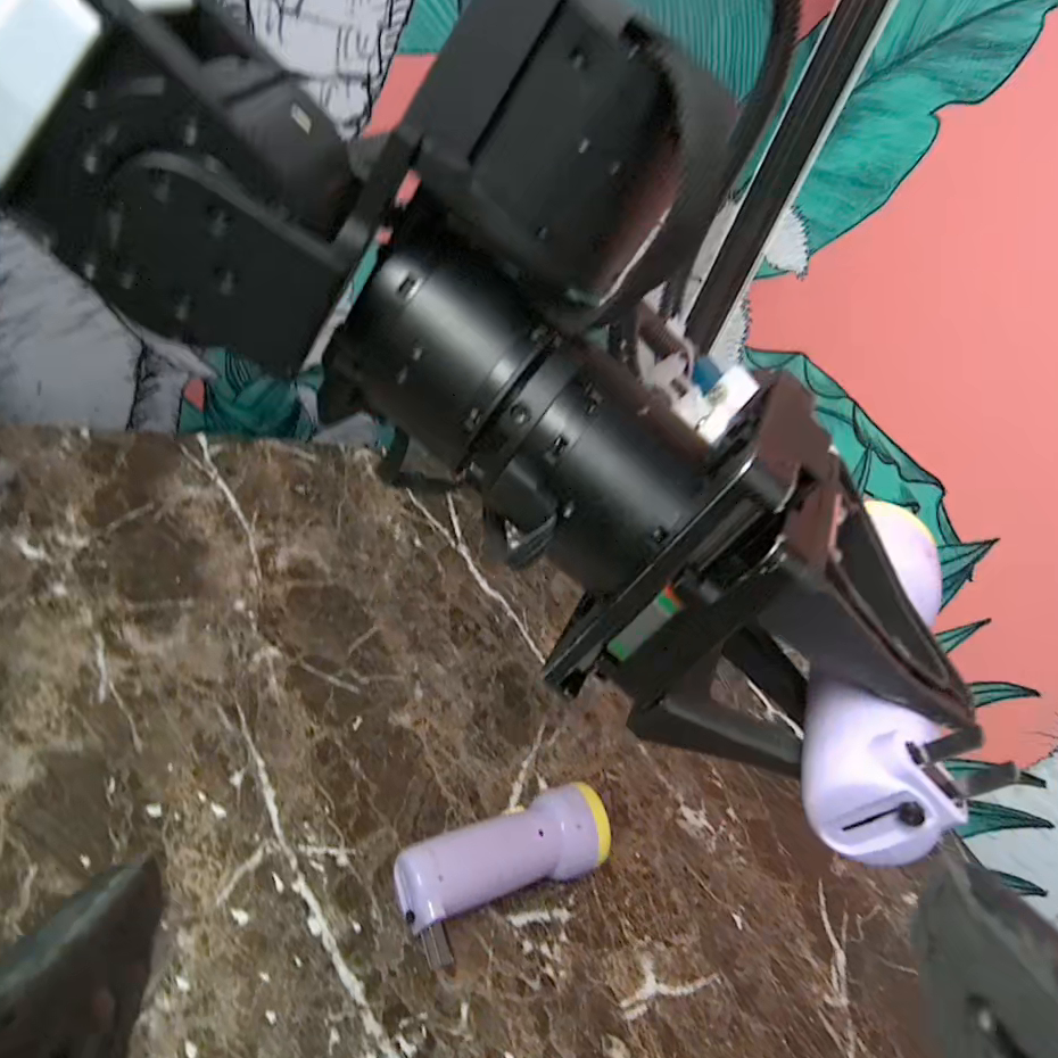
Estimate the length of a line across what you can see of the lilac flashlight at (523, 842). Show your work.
Actual size: about 12.2 cm
Edge pixels: (405, 920), (598, 795)
Size in pixels = sqrt((598 - 405)^2 + (920 - 795)^2) = 230 px
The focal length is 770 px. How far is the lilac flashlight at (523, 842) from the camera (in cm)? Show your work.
Distance from the camera = focal length * actual size / size in pixels = 770 * 12.2 / 230 = 40.8 cm
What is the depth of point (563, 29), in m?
0.17
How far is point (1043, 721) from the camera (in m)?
0.60
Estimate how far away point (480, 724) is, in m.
0.52
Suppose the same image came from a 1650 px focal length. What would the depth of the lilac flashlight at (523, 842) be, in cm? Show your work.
Distance from the camera = focal length * actual size / size in pixels = 1650 * 12.2 / 230 = 87.5 cm
